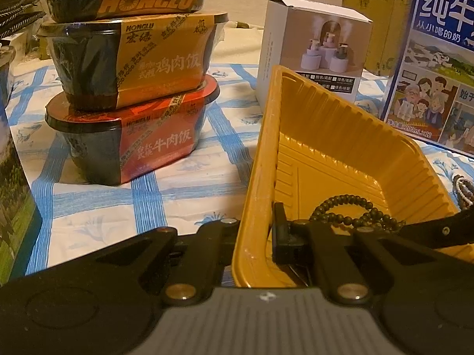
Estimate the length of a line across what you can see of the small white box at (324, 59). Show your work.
Physical size ≈ 16.0 cm
Opposite edges: (261, 51), (363, 65)
Size in pixels = √((363 − 261)² + (65 − 51)²) = 103 px
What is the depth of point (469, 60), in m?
0.396
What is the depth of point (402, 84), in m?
0.459
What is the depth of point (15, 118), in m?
0.344
